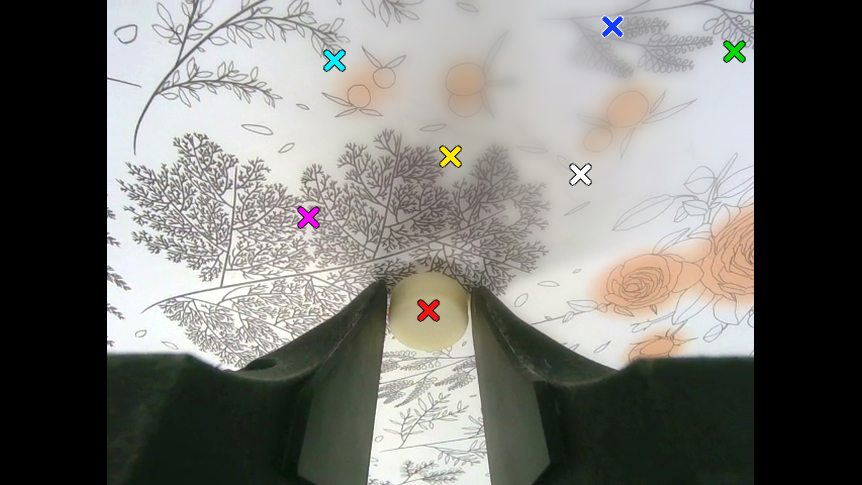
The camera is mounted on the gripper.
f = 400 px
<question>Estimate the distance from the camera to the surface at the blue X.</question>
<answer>4.1 inches</answer>
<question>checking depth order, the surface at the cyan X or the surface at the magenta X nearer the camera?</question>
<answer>the surface at the cyan X</answer>
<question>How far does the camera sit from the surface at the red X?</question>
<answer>5.6 inches</answer>
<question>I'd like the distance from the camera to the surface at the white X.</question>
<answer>4.9 inches</answer>
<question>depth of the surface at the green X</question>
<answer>4.2 inches</answer>
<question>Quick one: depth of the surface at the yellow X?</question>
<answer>4.8 inches</answer>
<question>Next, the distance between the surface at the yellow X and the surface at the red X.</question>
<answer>2.2 inches</answer>
